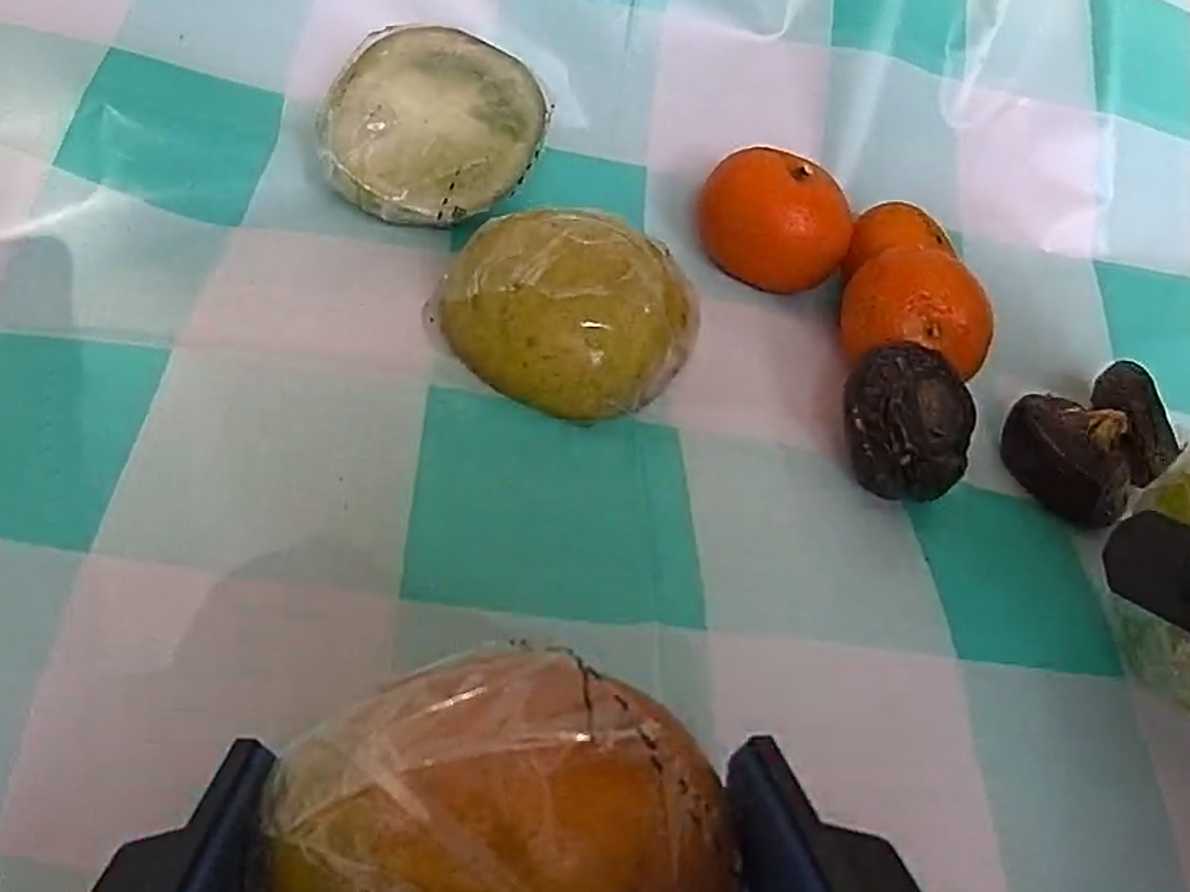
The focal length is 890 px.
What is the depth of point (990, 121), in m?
0.258
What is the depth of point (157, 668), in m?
0.137
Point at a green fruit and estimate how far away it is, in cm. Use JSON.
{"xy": [571, 314], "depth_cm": 18.4}
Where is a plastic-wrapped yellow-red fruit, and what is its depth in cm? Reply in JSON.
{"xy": [500, 859], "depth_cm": 8.8}
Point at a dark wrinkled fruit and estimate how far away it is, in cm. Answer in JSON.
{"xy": [908, 412], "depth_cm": 18.4}
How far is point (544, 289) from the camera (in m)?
0.185
